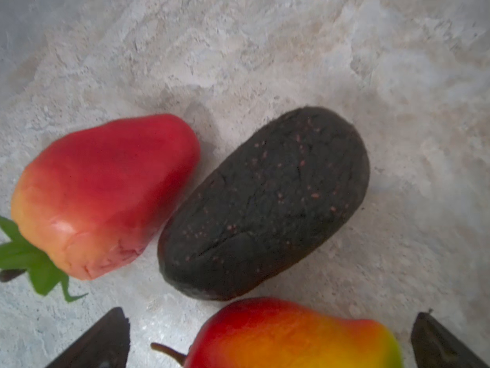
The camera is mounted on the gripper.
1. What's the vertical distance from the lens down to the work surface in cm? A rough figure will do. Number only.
13
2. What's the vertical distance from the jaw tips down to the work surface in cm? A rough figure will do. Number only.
3
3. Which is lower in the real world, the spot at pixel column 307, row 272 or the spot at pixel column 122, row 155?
spot at pixel column 307, row 272
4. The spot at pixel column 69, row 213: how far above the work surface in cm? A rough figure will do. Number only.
4
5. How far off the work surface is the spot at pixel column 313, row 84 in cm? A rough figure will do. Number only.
0
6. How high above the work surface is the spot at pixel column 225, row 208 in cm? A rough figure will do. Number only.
4
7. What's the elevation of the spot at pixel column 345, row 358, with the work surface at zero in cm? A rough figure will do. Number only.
4
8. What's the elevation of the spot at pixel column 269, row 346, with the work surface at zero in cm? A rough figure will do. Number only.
4
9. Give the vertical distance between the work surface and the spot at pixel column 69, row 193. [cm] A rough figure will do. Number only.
4
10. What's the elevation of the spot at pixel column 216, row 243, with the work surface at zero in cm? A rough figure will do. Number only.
4
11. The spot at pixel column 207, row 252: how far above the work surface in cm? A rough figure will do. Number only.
4
